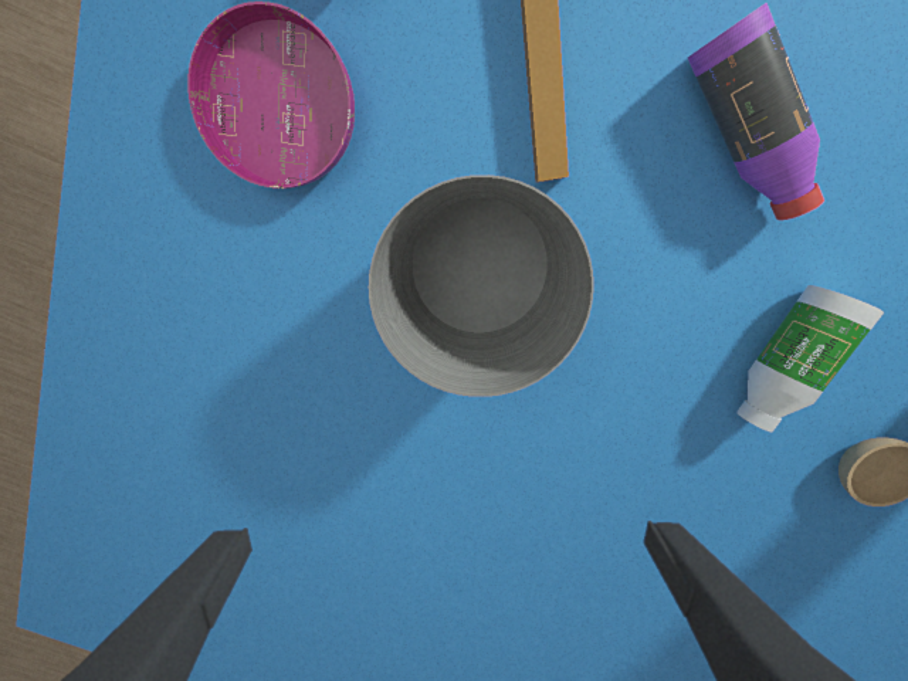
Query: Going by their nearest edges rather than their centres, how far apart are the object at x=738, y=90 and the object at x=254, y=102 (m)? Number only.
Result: 0.246
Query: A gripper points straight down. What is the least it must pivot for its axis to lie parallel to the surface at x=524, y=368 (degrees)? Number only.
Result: 5
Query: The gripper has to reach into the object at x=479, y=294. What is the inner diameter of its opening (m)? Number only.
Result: 0.138
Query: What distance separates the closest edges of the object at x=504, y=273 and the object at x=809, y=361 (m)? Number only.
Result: 0.191
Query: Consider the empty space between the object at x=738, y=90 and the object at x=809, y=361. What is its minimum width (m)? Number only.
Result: 0.064
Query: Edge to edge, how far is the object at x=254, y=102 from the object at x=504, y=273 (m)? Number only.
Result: 0.081
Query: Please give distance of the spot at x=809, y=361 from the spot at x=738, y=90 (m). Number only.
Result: 0.212
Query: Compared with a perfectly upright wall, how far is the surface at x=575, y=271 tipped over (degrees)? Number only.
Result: 5
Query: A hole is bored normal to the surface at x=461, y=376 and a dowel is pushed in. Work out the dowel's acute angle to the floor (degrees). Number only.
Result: 5
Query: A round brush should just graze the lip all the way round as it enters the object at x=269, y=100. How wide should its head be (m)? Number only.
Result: 0.122
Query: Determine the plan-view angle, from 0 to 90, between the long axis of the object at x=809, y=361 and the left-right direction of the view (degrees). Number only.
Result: 68
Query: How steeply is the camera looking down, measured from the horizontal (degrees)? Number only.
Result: 72
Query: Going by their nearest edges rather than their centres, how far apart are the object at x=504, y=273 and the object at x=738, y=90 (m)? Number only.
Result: 0.144
